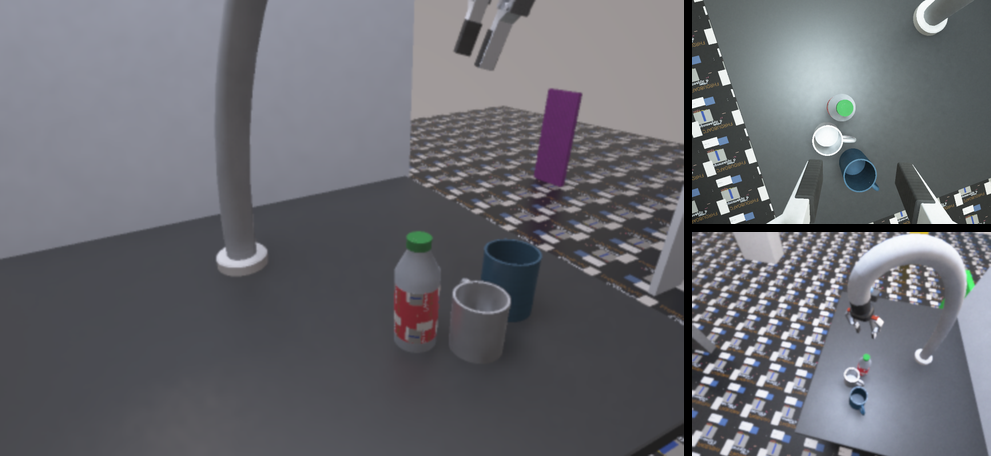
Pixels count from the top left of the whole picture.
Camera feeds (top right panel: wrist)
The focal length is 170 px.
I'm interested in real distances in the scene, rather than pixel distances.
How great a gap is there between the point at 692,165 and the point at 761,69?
1.282 meters

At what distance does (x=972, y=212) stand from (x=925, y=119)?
1.628m

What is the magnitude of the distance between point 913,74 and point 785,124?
371 millimetres

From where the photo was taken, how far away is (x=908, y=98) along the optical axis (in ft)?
1.583

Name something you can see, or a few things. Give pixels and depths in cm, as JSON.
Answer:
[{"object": "mug", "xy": [829, 139], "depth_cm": 45.7}, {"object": "bottle", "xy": [841, 107], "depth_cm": 30.7}]

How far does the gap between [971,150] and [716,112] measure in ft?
4.883

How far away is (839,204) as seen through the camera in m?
0.471

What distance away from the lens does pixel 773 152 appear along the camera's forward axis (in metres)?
0.445

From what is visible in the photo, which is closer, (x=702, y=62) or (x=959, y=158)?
(x=959, y=158)

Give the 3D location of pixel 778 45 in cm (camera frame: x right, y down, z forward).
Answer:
(-15.8, -16.7, 43.7)

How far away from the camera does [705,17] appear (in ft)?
3.992

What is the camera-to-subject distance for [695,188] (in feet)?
4.102

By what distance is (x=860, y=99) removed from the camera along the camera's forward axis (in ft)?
1.530

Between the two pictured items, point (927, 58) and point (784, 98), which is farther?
point (927, 58)

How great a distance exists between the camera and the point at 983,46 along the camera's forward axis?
503mm

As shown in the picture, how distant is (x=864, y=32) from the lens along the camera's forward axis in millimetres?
461

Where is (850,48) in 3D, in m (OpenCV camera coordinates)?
(0.023, -0.167, 0.458)

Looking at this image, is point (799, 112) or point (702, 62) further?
point (702, 62)
